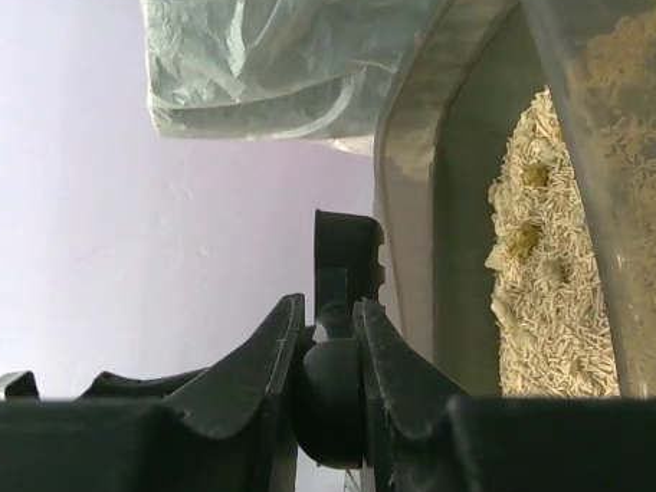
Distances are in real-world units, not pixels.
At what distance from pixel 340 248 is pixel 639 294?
0.099m

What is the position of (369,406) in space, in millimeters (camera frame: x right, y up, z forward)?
(6, -23, 80)

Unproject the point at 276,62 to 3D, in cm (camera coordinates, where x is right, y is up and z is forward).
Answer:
(-3.4, 12.3, 37.7)

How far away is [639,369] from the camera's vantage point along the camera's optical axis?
15.4 cm

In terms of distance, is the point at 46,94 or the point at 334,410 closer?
the point at 334,410

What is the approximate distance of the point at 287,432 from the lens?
91 millimetres

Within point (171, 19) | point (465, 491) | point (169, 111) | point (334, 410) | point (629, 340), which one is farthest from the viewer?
point (169, 111)

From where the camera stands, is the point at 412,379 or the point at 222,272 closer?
the point at 412,379

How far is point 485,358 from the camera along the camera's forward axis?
376 millimetres

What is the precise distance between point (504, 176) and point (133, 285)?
25.57 inches

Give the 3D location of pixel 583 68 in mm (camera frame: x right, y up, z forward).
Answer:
(80, 56, 174)

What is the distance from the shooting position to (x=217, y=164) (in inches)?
35.63

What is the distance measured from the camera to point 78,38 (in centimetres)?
88.3

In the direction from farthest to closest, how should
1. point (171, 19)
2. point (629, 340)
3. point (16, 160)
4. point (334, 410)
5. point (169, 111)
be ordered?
point (16, 160)
point (169, 111)
point (171, 19)
point (629, 340)
point (334, 410)

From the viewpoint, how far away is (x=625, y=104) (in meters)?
0.167

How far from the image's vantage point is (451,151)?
40.7 centimetres

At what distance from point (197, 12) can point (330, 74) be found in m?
0.096

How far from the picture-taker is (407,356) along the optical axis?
10.0cm

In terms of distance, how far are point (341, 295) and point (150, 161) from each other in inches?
30.13

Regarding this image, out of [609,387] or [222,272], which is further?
[222,272]

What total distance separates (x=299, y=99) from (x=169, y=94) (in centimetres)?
9.5

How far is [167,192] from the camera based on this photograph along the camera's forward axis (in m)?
0.891

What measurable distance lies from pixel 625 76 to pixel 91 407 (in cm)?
18.2
